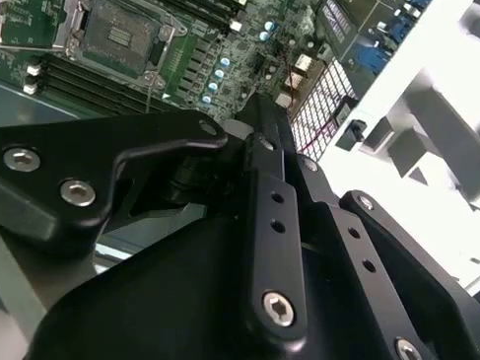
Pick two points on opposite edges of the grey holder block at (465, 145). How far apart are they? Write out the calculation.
Physical size: about 3.0 cm
Opposite edges: (446, 163), (477, 135)
Size in the image = sqrt((477 - 446)^2 + (163 - 135)^2) = 42 px
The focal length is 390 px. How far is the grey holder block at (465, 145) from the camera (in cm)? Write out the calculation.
Depth = focal length * physical size / size in the image = 390 * 3.0 / 42 = 27.9 cm
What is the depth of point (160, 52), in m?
0.35
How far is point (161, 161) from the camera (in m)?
0.10
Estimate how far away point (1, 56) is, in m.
0.36
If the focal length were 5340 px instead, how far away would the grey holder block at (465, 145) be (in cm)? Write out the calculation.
Depth = focal length * physical size / size in the image = 5340 * 3.0 / 42 = 381.4 cm
